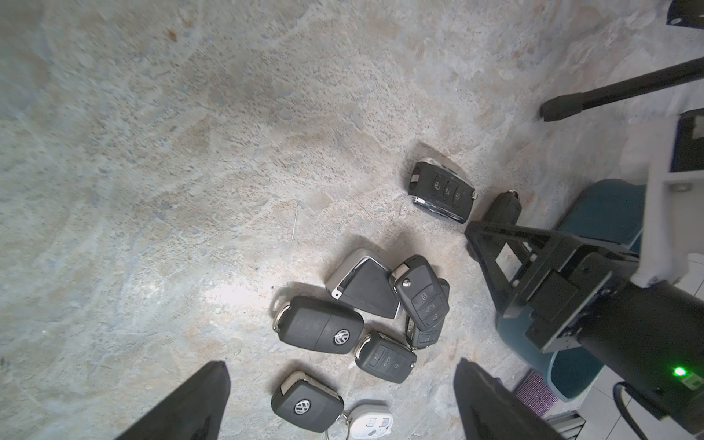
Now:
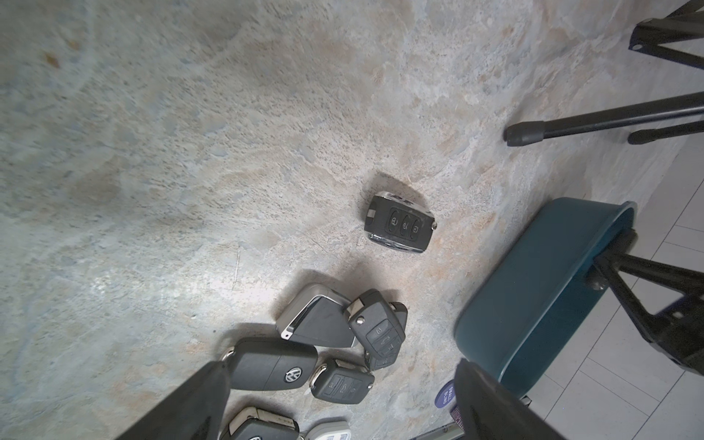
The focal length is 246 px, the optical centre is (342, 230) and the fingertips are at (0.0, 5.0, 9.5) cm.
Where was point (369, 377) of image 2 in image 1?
[412, 355]
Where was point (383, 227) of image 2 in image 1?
[427, 190]
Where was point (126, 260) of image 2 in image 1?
[208, 209]
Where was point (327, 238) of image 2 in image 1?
[373, 204]
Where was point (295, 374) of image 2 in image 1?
[343, 337]
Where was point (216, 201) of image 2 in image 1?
[280, 161]
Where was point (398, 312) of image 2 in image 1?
[441, 284]
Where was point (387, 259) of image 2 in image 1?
[428, 231]
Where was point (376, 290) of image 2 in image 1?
[420, 256]
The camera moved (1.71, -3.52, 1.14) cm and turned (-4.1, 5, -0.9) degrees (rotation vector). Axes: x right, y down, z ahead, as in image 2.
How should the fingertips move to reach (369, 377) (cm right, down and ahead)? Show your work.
Match in image 1: (412, 355)
Lens distortion: small
Without the rotation = (412, 355) rotated by (4.1, -5, 0.9) degrees = (386, 332)
Shift in y = 332 − 377 = -45 px
Pixels from centre = 332 − 230 = 102 px
Depth = (focal length × move down − pixels from centre × move ahead) ÷ shift = (246 × (-3.52) − 102 × 1.14) ÷ (-45) = (-865.92 − 116.28) ÷ (-45) = -982.2 ÷ (-45) = 21.8 cm
Right of the camera ≈ 2.4 cm
Down from the camera ≈ 12.2 cm
Offset = (right, down, depth) − fingertips = (2.4, 12.2, 21.8) − (0.0, 5.0, 9.5) = (2.4, 7.2, 12.3) cm
Between the fingers? no
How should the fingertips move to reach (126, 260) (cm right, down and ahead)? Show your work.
Match in image 1: (208, 209)
Lens distortion: small
Without the rotation = (208, 209) rotated by (4.1, -5, 0.9) degrees = (178, 187)
Shift in y = 187 − 260 = -73 px
Pixels from centre = 187 − 230 = -43 px
Depth = (focal length × move down − pixels from centre × move ahead) ÷ shift = (246 × (-3.52) − (-43) × 1.14) ÷ (-73) = (-865.92 − (-49.02)) ÷ (-73) = -816.9 ÷ (-73) = 11.2 cm
Right of the camera = (x − centre x) × depth ÷ focal length = (126 − 342) × 11.2 ÷ 246 = -9.8 cm
Down from the camera = (y − centre y) × depth ÷ focal length = (260 − 230) × 11.2 ÷ 246 = 1.4 cm
Offset = (right, down, depth) − fingertips = (-9.8, 1.4, 11.2) − (0.0, 5.0, 9.5) = (-9.8, -3.6, 1.7) cm
Between the fingers? no
